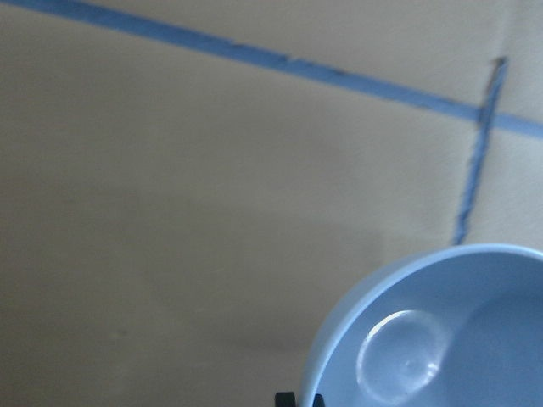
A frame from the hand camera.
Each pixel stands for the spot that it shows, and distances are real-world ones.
Euclidean the spot at pixel (397, 359)–the spot at pixel (9, 371) - 195mm
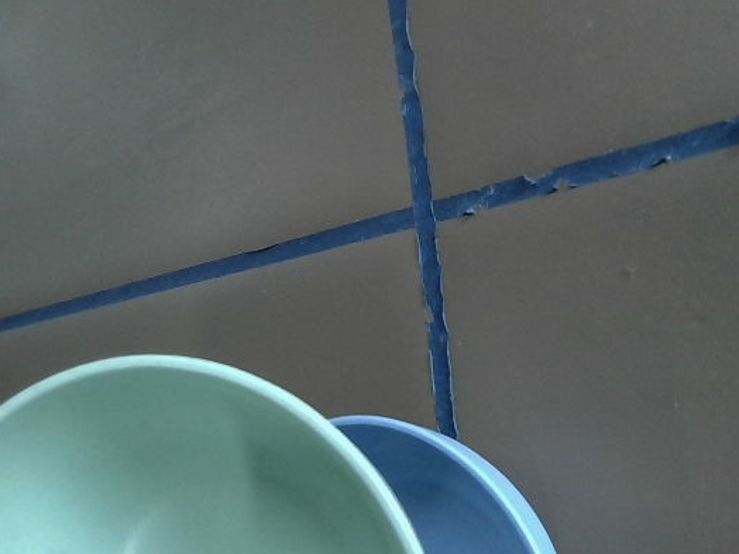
Euclidean the spot at pixel (382, 402)–the spot at pixel (664, 499) - 120mm
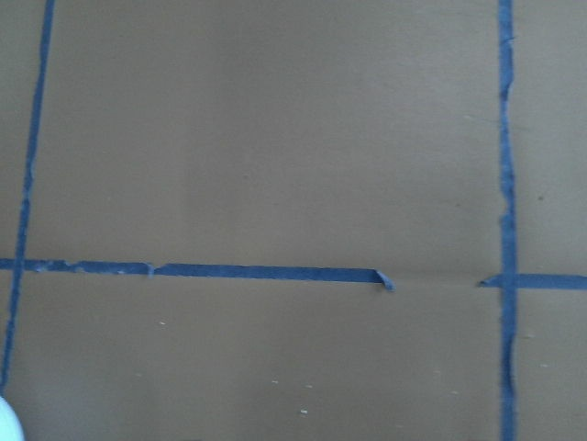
Euclidean the spot at pixel (190, 115)–the spot at pixel (569, 372) - 339mm
